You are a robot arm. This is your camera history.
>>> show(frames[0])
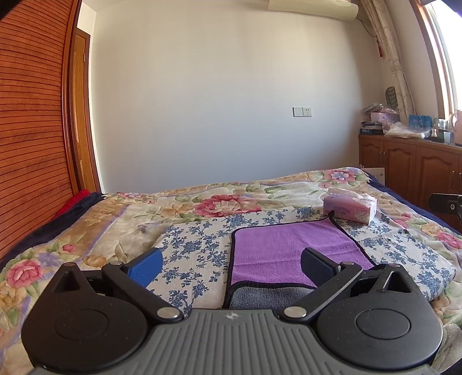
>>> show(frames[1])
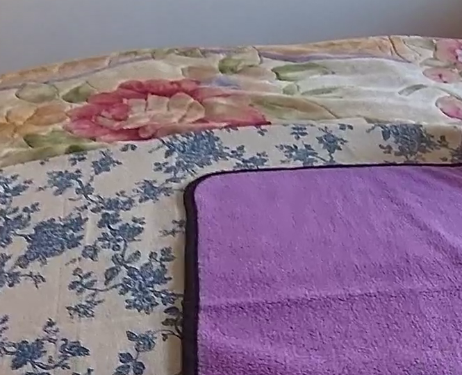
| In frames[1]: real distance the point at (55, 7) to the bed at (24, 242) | 1.404 m |
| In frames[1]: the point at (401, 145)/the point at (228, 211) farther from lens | The point at (401, 145) |
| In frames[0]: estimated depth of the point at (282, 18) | 1.423 m |
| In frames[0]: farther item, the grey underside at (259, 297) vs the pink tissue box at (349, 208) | The pink tissue box |
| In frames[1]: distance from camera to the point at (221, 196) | 0.413 m |
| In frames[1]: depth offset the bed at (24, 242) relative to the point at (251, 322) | 0.098 m |
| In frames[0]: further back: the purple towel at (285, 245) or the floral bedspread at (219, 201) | The floral bedspread |
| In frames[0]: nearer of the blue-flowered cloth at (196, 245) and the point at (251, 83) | The blue-flowered cloth at (196, 245) |
